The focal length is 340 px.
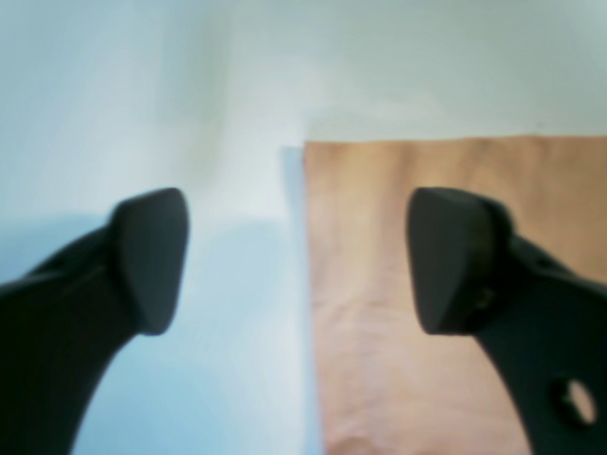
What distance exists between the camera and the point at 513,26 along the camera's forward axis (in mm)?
198

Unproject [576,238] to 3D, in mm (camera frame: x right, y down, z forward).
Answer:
(142, 6, 175)

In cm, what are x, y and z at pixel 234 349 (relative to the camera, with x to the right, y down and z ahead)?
(-3.1, 5.5, 15.4)

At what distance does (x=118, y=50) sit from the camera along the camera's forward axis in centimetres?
18.2

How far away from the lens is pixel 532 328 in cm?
6.7

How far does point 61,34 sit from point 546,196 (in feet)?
0.89

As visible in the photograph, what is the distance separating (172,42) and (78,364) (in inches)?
6.86

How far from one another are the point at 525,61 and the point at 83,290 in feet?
0.78

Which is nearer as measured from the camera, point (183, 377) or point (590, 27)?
point (183, 377)

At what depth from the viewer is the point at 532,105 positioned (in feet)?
0.62

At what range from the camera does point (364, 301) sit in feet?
0.53

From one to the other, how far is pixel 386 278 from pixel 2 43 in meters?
0.23

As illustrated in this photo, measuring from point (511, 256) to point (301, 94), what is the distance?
141 mm

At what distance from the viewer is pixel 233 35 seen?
0.614ft

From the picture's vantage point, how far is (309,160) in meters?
0.17

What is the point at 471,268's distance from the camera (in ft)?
0.24

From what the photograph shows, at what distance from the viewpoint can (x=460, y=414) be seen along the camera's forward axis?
0.15 metres

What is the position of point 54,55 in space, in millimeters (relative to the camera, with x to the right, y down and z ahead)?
(-130, -89, 179)

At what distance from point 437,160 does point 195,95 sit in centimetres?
13.0
